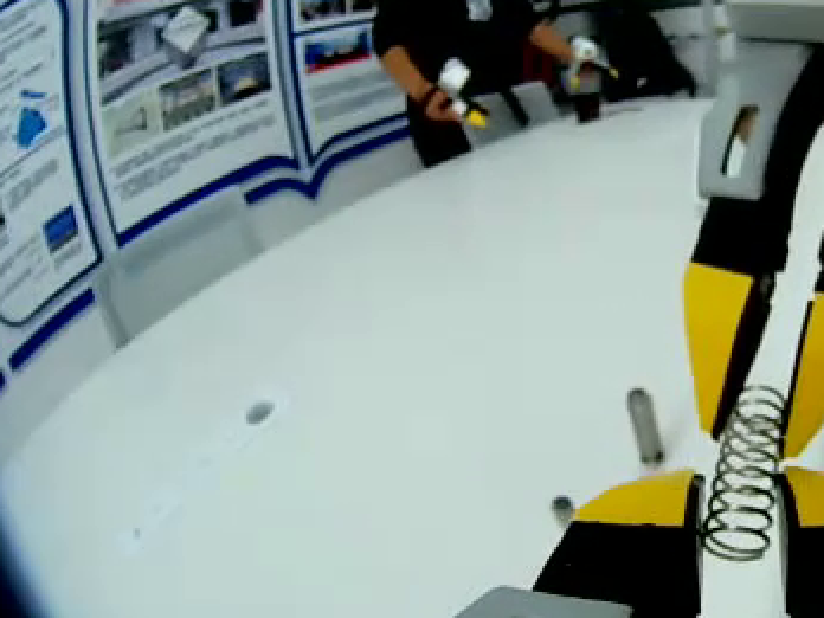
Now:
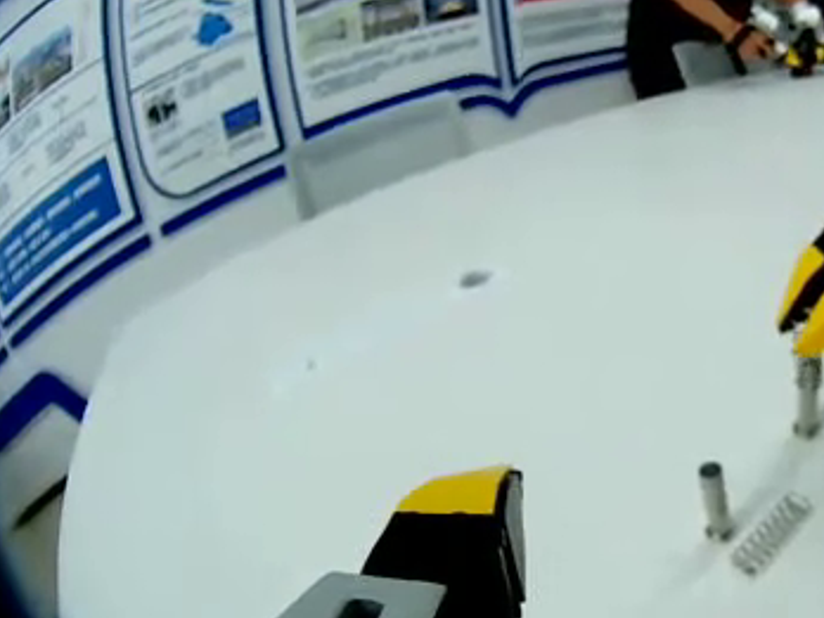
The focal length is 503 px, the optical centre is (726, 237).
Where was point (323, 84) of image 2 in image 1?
[130, 182]
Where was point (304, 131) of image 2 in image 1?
[117, 238]
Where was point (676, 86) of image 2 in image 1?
[460, 148]
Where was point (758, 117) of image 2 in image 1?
[541, 173]
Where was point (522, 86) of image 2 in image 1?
[319, 164]
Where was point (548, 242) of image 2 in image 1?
[325, 358]
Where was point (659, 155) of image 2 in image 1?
[437, 233]
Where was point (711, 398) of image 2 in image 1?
[494, 536]
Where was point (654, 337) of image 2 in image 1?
[430, 466]
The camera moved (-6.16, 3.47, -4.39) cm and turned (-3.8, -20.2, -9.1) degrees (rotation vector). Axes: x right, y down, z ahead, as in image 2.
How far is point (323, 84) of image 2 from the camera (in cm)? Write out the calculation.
Same point in image 1: (130, 182)
Lens distortion: too large to triangulate
Depth ≈ 144.9 cm
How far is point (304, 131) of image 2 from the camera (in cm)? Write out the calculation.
Same point in image 1: (117, 238)
Lens distortion: too large to triangulate
Depth ≈ 143.7 cm
